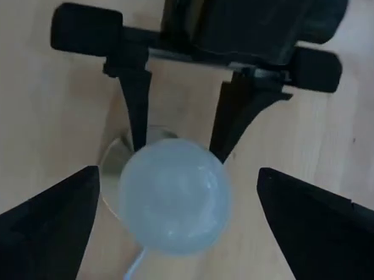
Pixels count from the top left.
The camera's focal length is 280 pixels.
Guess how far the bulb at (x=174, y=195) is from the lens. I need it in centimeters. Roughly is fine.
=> 13 centimeters.
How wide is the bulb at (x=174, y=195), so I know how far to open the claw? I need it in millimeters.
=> 57 millimeters.
